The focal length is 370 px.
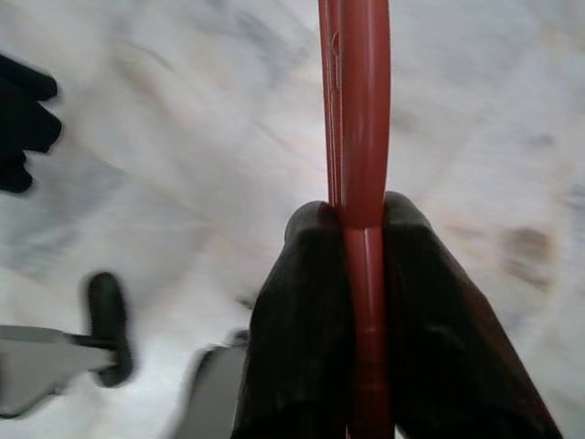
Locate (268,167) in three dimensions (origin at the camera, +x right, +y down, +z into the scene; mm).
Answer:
(-39, -79, 611)

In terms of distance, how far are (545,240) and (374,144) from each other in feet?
2.295

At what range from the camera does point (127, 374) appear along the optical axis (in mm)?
533

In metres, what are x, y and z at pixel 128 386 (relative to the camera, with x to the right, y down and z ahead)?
(-0.271, 0.283, 0.608)

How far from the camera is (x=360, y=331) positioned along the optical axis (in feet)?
0.216

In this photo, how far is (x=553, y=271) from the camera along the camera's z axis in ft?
2.046

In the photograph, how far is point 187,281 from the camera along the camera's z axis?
607mm

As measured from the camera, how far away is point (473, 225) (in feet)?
2.030

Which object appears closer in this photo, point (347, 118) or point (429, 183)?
point (347, 118)

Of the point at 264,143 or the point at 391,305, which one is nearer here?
the point at 391,305

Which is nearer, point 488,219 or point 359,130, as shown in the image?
point 359,130

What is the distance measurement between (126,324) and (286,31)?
0.530m

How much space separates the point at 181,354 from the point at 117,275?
0.168 m

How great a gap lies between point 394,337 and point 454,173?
2.016 ft

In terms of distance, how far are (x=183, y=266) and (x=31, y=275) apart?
0.255m

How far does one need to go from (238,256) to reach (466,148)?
1.386 ft

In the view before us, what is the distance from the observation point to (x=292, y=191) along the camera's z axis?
24.03 inches

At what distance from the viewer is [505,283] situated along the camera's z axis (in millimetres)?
620

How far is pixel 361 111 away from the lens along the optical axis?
67 millimetres

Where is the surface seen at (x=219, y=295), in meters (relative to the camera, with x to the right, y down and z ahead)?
(-0.119, 0.132, 0.607)

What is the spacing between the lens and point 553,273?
0.623m
